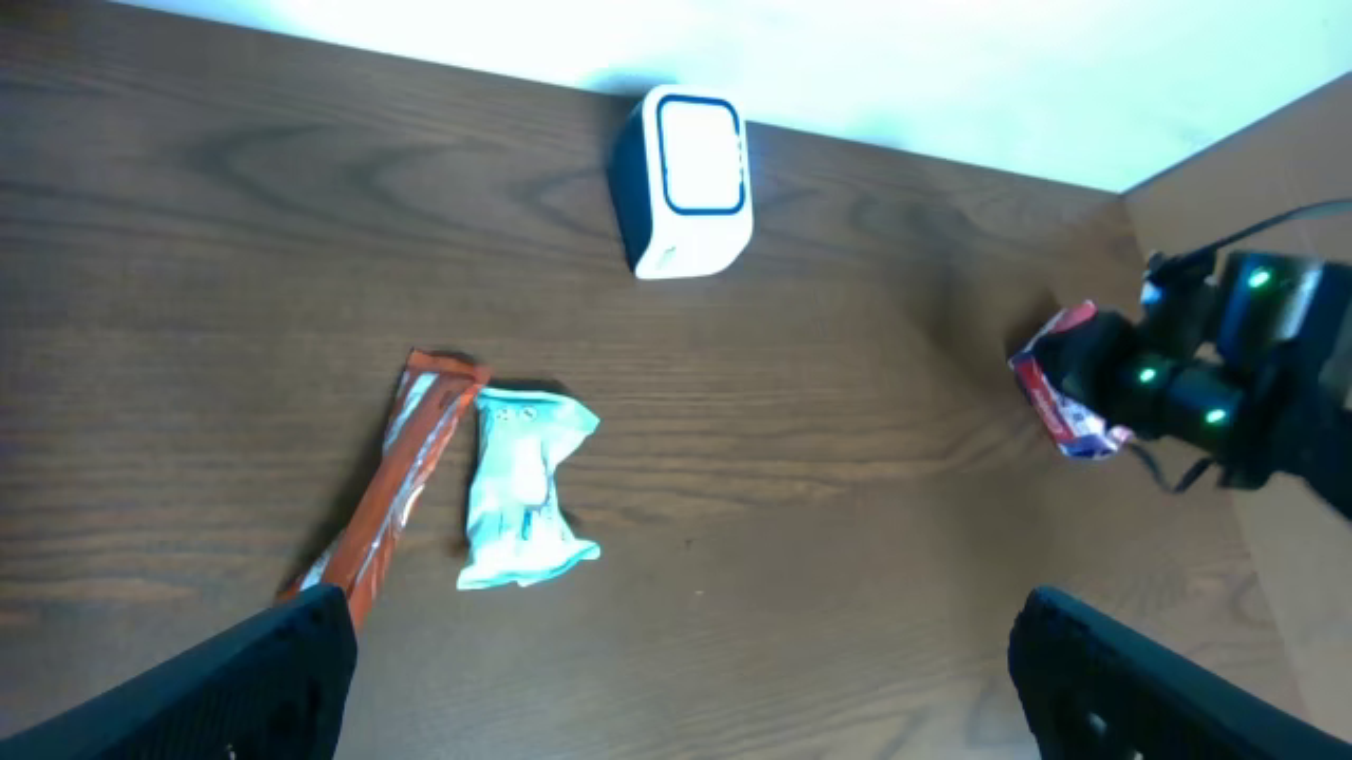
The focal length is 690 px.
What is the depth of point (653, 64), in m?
0.549
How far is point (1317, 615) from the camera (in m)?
0.835
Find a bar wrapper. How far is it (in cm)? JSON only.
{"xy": [444, 381], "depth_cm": 41.5}
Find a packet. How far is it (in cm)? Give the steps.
Location: (537, 423)
Edges: (527, 585), (537, 391)
Size in the image = sqrt((537 - 527)**2 + (585 - 391)**2) = 194 px
Actual size ~ 11.7 cm
Depth = focal length * actual size / size in the image = 690 * 11.7 / 194 = 41.6 cm
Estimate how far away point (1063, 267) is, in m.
0.846
